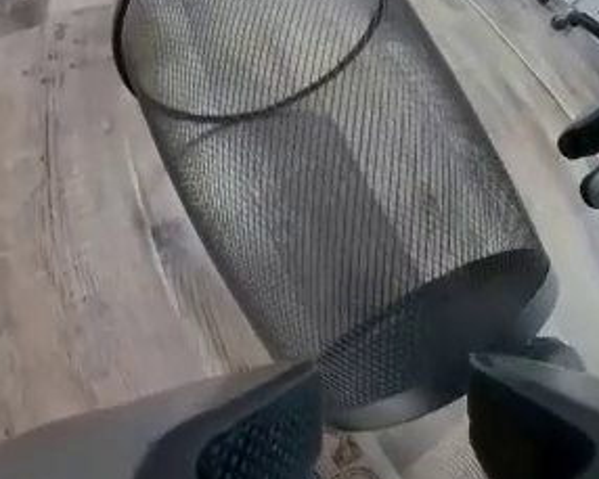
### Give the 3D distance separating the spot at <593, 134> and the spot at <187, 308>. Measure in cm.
They're about 33.7 centimetres apart.

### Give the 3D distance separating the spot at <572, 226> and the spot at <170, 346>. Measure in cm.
They're about 60.2 centimetres apart.

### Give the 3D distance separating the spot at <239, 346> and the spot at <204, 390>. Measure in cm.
They're about 20.3 centimetres apart.

